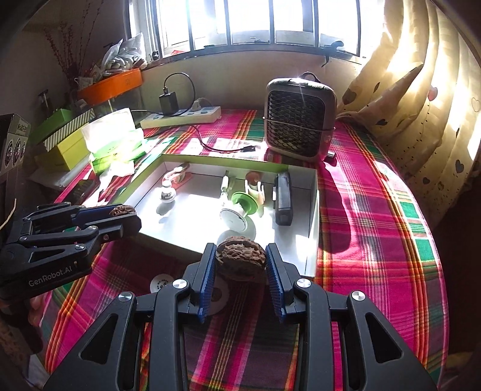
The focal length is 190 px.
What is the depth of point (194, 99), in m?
0.596
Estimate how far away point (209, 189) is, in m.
0.260
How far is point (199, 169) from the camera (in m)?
0.282
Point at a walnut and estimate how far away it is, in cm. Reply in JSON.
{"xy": [239, 257], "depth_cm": 10.4}
